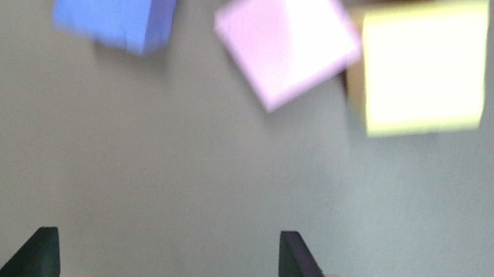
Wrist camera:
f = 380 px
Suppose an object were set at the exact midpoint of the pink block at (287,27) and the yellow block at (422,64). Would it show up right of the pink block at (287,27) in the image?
Yes.
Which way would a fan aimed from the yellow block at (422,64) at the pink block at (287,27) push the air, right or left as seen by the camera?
Left.
